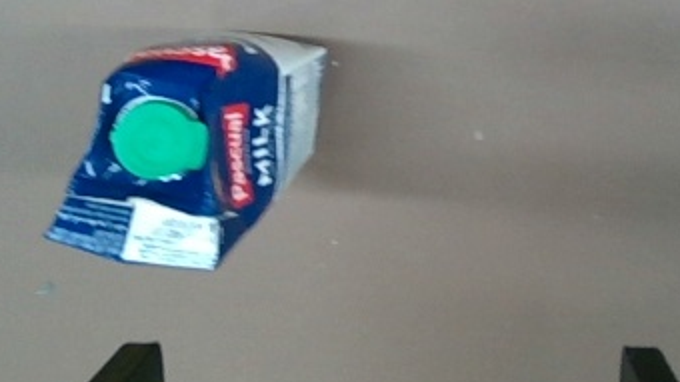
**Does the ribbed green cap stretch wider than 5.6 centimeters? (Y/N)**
N

